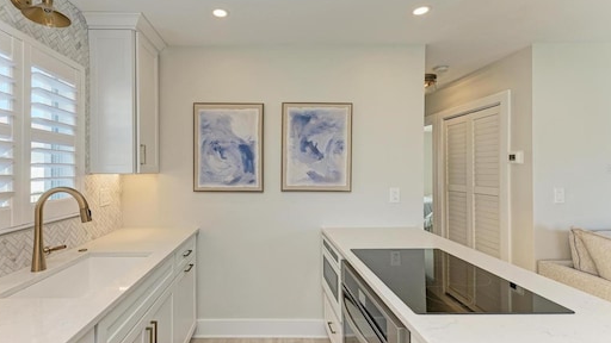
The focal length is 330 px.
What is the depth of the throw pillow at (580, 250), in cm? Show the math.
Endpoints: (571, 228), (588, 273)
True span ≈ 35.0 cm
Span in the image = sqrt((588 - 571)^2 + (273 - 228)^2) = 48 px
Distance = focal length * true span / span in the image = 330 * 35.0 / 48 = 240.6 cm
